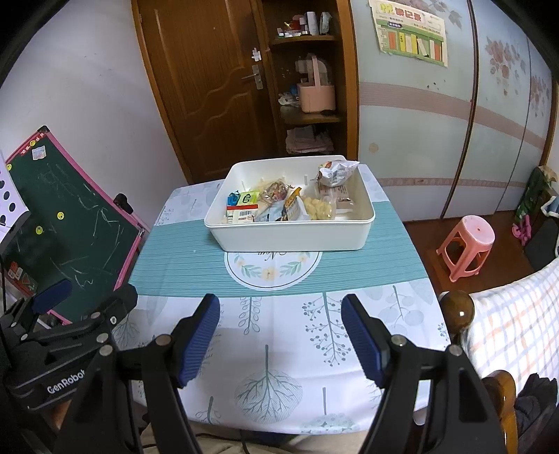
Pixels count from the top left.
**Find the difference in distance from the camera, the spot at 288,141 versus the spot at 323,238. A rough figure will do.**
92 centimetres

**The spot at 210,285 closer than the spot at 274,195?**
Yep

**distance the spot at 274,195 and the spot at 310,142
A rough figure will do.**
92 centimetres

**Give me the depth of the spot at 305,419. A rough figure will do.**
22 centimetres

**Looking at this photo, is the spot at 251,377 or the spot at 310,142 farther from where the picture was taken?**
The spot at 310,142

**Between the spot at 251,377 and the spot at 305,419, what's the distance? A rough figure will do.**
10 centimetres

